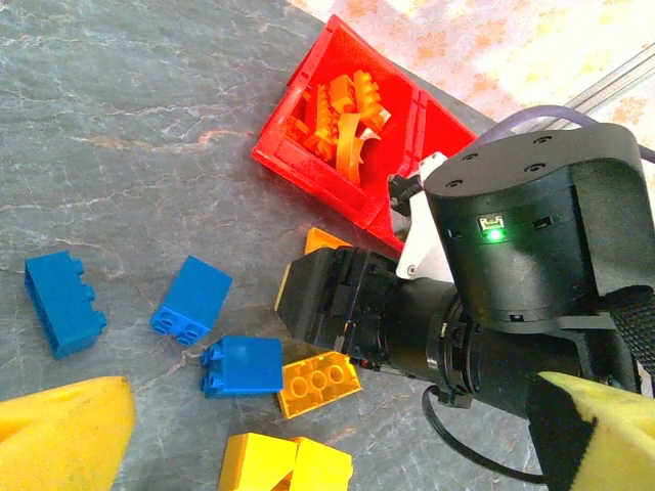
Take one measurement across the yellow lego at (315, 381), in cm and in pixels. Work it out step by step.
True size ≈ 3.2 cm
Opposite edges: (308, 359), (324, 405)
Size in the image = √((324 - 308)² + (405 - 359)²) = 49 px
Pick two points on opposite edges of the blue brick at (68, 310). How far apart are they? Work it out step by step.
True size ≈ 5.2 cm
Opposite edges: (46, 255), (83, 348)
Size in the image = √((83 - 46)² + (348 - 255)²) = 100 px
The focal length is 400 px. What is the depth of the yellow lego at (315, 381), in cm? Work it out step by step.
Distance from the camera = focal length × true size / size in the image = 400 × 3.2 / 49 = 26.1 cm
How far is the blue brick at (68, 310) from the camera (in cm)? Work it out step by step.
Distance from the camera = focal length × true size / size in the image = 400 × 5.2 / 100 = 20.8 cm
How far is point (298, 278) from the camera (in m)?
0.257
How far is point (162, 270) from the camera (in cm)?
26.9
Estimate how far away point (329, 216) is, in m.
0.383
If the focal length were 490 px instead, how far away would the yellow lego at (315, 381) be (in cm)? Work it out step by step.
Distance from the camera = focal length × true size / size in the image = 490 × 3.2 / 49 = 32.0 cm
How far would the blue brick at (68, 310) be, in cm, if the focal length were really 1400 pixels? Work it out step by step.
Distance from the camera = focal length × true size / size in the image = 1400 × 5.2 / 100 = 72.8 cm
